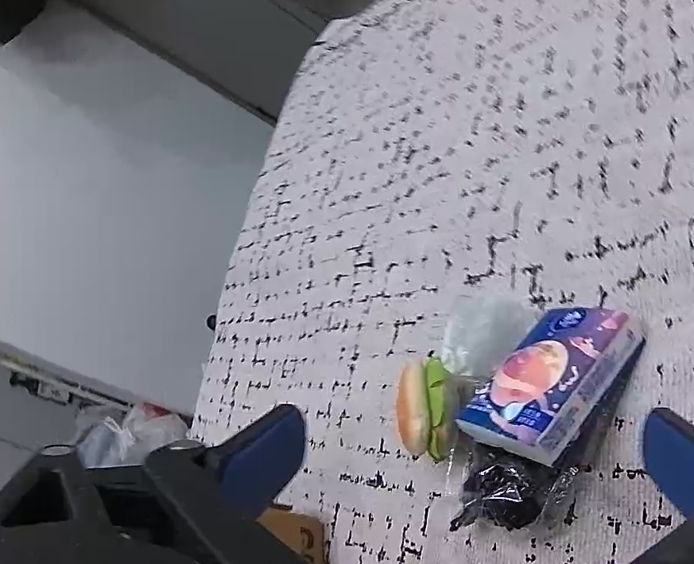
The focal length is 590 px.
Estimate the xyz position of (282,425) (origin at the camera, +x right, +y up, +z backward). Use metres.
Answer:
(-0.015, -0.031, -0.126)

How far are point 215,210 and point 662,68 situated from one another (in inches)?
58.68

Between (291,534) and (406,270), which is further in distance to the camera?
(406,270)

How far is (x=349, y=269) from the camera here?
1.487 ft

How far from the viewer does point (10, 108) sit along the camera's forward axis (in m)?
1.316

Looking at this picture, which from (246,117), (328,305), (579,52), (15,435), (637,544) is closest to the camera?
(637,544)

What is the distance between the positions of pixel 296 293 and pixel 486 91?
0.237 meters

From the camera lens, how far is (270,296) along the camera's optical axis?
562 millimetres

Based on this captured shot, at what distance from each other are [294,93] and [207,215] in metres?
0.972

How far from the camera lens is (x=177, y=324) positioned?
154.2cm

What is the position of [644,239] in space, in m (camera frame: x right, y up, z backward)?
(0.130, 0.019, -0.238)

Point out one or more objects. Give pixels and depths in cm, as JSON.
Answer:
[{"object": "blue tissue pack", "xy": [550, 386], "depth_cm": 21.3}, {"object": "crinkled dark plastic packet", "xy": [510, 493], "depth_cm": 22.1}]

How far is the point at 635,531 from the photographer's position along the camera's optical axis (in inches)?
7.89

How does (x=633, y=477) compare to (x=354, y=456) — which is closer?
(x=633, y=477)

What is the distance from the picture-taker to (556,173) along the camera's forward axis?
12.15 inches

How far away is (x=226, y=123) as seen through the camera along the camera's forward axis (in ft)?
5.599

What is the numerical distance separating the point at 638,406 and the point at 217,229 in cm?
152.9

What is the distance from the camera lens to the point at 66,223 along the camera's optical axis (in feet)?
4.561
